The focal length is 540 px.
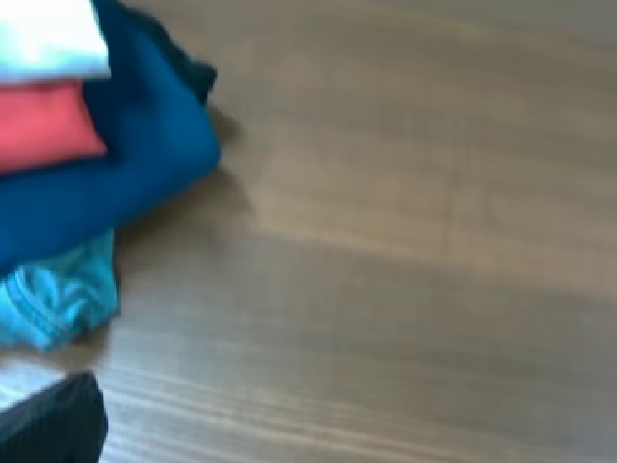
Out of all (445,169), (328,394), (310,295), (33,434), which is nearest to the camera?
(33,434)

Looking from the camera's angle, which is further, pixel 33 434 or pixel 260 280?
pixel 260 280

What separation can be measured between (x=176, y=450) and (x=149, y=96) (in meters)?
0.219

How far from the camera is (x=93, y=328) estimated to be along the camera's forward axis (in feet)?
1.189

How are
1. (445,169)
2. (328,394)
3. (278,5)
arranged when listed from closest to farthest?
1. (328,394)
2. (445,169)
3. (278,5)

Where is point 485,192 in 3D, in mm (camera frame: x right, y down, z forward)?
(157, -34, 460)

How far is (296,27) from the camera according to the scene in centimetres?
58.5

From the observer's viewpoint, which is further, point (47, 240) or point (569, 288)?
point (569, 288)

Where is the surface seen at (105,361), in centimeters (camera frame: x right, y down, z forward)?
(-12.4, 8.0, 35.0)

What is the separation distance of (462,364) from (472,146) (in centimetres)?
22.2

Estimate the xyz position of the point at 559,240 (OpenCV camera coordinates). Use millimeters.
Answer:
(213, 8, 434)

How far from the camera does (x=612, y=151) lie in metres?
0.506

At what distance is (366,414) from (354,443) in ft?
0.064

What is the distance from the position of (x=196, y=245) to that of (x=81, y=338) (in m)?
0.096

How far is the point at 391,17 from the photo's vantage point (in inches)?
24.17

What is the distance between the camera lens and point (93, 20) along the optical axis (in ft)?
0.981

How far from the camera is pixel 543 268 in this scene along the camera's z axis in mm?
415

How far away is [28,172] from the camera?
0.324 meters

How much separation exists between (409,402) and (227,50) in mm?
387

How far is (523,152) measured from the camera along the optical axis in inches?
19.43

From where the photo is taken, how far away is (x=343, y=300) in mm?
387

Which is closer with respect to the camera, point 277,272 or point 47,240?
point 47,240

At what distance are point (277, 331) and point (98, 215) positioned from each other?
0.135 m
